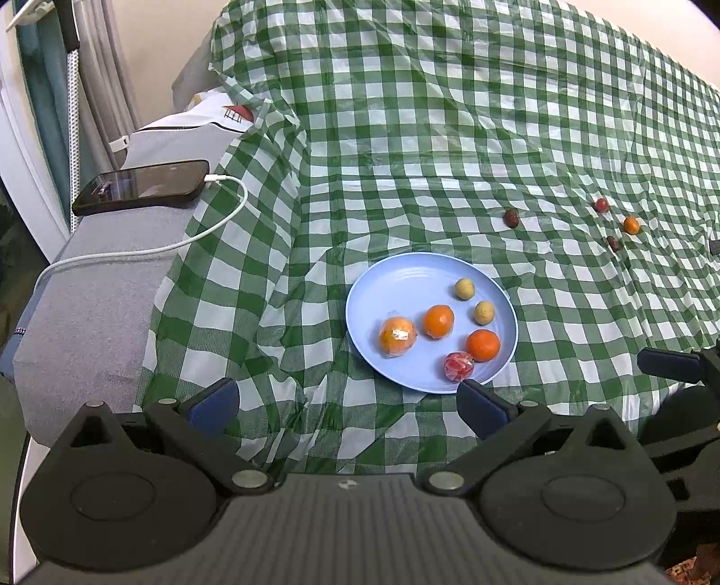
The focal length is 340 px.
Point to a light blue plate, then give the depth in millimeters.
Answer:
(396,288), 412 millimeters

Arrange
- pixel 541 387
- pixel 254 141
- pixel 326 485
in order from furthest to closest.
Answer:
pixel 254 141 > pixel 541 387 > pixel 326 485

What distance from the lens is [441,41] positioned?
0.516 meters

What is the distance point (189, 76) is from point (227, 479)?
81.7cm

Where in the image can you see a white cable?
[180,243]

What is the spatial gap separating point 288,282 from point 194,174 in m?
0.179

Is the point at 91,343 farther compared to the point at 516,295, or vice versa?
the point at 516,295

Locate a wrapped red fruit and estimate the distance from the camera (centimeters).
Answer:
(458,366), 31.9 centimeters

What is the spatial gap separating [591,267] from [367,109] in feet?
1.657

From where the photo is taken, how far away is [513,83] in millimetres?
555

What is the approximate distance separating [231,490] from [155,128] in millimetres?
513

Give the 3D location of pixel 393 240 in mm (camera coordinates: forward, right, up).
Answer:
(477, 61, 86)

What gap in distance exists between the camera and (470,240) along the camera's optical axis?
0.473 metres

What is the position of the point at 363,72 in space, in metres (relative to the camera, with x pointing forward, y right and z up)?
(0.552, 0.025, 0.451)

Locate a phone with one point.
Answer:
(142,187)

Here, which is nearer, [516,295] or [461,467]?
[461,467]

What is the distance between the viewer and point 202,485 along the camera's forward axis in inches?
2.10

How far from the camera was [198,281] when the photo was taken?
0.926 feet

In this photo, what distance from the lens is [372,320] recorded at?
1.243 feet

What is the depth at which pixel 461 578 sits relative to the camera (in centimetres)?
3.4

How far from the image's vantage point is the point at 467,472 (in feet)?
0.200
